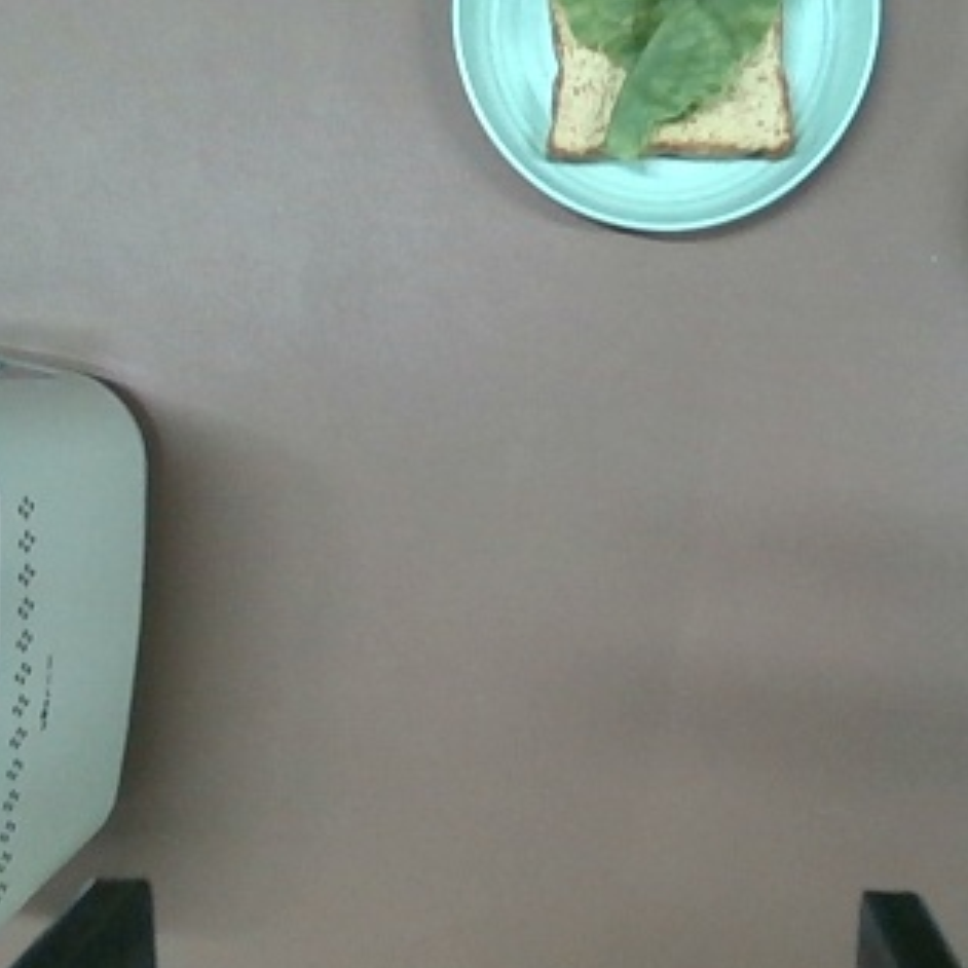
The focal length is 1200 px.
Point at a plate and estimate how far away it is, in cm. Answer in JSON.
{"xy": [500, 26], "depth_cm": 56.8}
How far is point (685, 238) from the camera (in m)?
0.591
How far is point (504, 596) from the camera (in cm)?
61.3
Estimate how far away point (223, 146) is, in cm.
58.7
